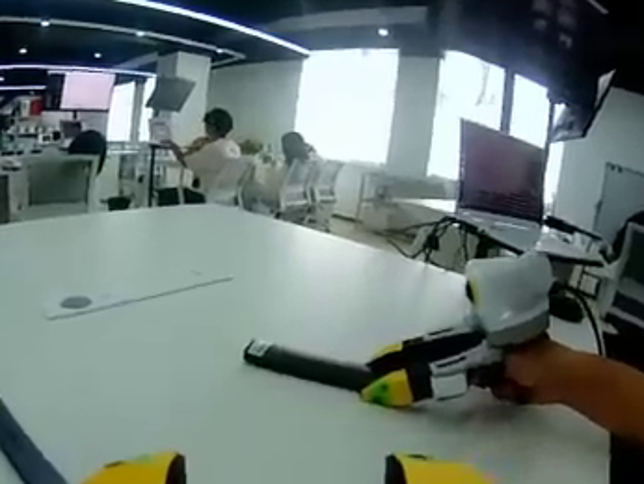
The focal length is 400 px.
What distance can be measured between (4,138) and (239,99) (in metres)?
3.91

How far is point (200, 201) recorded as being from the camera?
3.38 meters

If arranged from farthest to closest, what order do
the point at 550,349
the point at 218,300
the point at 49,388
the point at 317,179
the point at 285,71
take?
the point at 285,71 > the point at 317,179 > the point at 218,300 > the point at 550,349 > the point at 49,388

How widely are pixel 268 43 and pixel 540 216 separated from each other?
5552mm

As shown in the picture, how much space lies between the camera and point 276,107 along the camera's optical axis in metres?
5.84

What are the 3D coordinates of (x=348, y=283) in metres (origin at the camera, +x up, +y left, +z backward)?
(-0.070, -0.046, -0.661)

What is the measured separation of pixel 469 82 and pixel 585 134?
3402 millimetres

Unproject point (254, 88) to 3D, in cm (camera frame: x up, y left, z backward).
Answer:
(255.5, 105.3, -603.6)

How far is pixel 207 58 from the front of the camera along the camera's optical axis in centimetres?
607.9

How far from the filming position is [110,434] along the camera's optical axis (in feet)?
0.76

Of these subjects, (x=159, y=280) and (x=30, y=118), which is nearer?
(x=159, y=280)

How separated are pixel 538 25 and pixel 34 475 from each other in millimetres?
1187

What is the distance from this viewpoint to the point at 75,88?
267.1 cm

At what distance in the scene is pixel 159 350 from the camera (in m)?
0.36

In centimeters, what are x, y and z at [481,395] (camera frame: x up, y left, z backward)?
(-15.6, -17.3, -36.7)

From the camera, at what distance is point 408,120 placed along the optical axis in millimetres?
4729

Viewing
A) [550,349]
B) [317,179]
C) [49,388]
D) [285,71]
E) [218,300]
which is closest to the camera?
[49,388]

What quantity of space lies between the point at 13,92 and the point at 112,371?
716.2 cm

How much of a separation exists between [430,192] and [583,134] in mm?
3251

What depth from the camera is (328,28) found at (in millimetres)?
4791

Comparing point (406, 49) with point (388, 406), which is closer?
point (388, 406)

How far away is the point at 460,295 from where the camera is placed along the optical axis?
2.293ft

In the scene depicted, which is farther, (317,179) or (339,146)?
(339,146)
